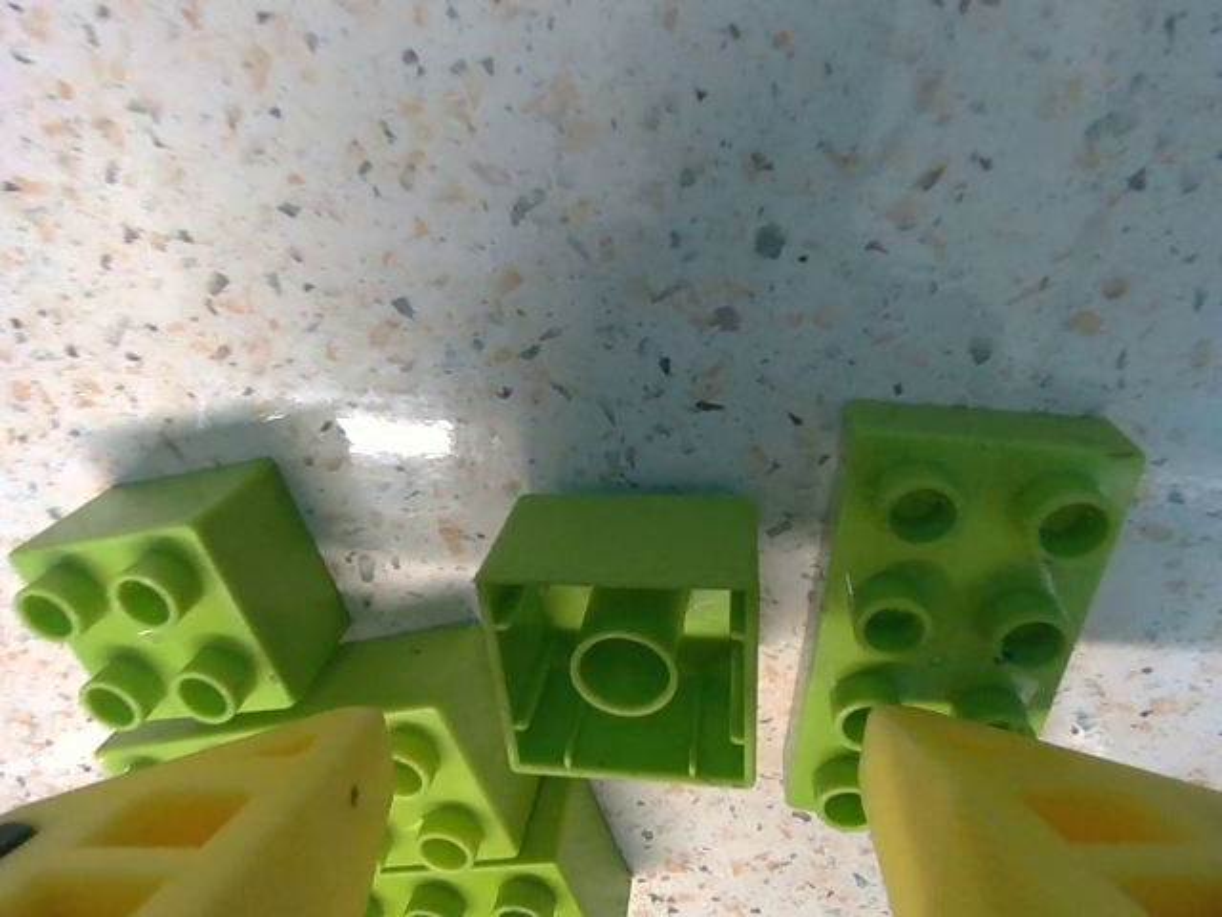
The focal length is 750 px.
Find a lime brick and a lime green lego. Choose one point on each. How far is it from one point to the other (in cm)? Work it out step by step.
Lime brick: at (566, 874), depth: about 11.8 cm
Lime green lego: at (184, 583), depth: about 9.7 cm
Offset across the image: about 6.9 cm
Depth offset = 11.8 - 9.7 = 2.1 cm
Distance = sqrt(offset across the image^2 + depth offset^2) = sqrt(6.9^2 + 2.1^2) = 7.2 cm
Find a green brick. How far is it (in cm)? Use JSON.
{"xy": [978, 516], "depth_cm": 8.7}
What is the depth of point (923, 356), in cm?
8.9
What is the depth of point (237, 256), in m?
0.10
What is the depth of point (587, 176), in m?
0.09
